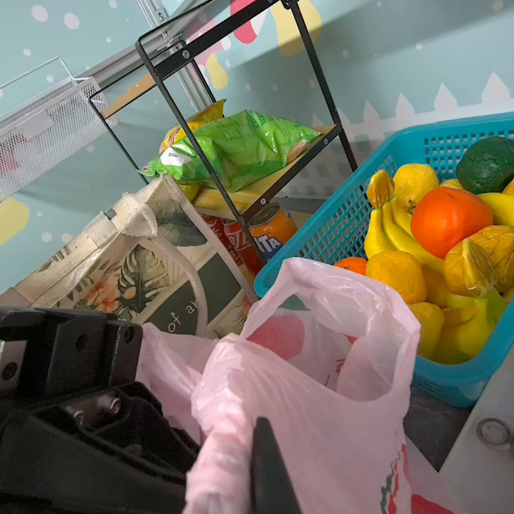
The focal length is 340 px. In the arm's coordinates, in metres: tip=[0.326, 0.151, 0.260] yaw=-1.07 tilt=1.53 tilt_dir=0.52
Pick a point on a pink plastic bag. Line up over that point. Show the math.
Pink plastic bag: pixel (213, 390)
Spot straight below the gripper: (246, 443)
Gap right in the picture ≈ -0.005 m
Gap up in the picture ≈ 0.008 m
Picture right, in the arm's axes = (cos(yaw), sin(yaw)) = (cos(-1.07), sin(-1.07)) = (0.480, -0.877)
Picture up, in the arm's axes = (-sin(yaw), cos(yaw)) = (0.877, 0.480)
Move = gap right × picture right + gap up × picture up = -0.005 × (0.480, -0.877) + 0.008 × (0.877, 0.480) = (0.005, 0.008) m
New position = tip + move = (0.326, 0.151) + (0.005, 0.008) = (0.331, 0.159) m
Length of the move = √(0.005² + 0.008²) = 0.009 m
Lined up before moving (within 0.02 m)? 0.009 < 0.02, so yes
